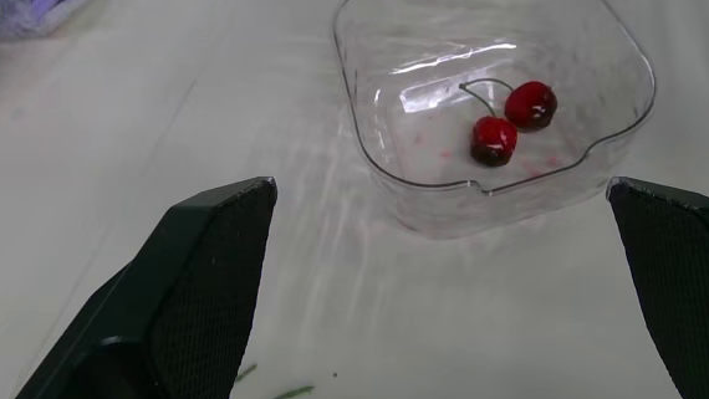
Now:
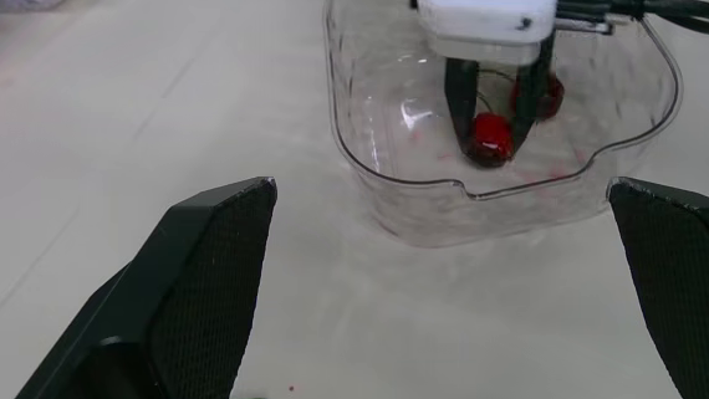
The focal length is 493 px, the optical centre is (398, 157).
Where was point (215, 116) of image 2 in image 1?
[228, 131]
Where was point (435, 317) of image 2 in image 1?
[457, 301]
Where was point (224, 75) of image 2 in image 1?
[230, 90]
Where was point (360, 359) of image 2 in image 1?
[393, 344]
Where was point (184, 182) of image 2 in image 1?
hidden
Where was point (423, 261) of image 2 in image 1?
[440, 252]
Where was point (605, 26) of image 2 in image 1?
moved
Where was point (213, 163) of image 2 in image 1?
[232, 176]
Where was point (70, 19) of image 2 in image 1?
[68, 44]
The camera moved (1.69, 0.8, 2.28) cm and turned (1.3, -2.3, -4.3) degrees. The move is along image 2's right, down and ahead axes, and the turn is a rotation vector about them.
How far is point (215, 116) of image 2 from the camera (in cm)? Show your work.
Same point in image 1: (228, 131)
Lens distortion: small
Without the rotation = (228, 131) rotated by (-1.3, 2.3, 4.3) degrees = (252, 131)
Parallax in x = 252 - 215 = 37 px
Pixels from centre = 252 - 398 = -146 px
Depth = (focal length * move right - pixels from centre * move ahead) / parallax = (493 * 1.69 - (-146) * 2.28) / 37 = (833.17 - (-332.88)) / 37 = 1166.05 / 37 = 31.5 cm
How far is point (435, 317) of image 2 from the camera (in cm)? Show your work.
Same point in image 1: (457, 301)
Lens distortion: small
Without the rotation = (457, 301) rotated by (-1.3, 2.3, 4.3) degrees = (466, 319)
Parallax in x = 466 - 435 = 31 px
Pixels from centre = 466 - 398 = 68 px
Depth = (focal length * move right - pixels from centre * move ahead) / parallax = (493 * 1.69 - 68 * 2.28) / 31 = (833.17 - 155.04) / 31 = 678.13 / 31 = 21.9 cm
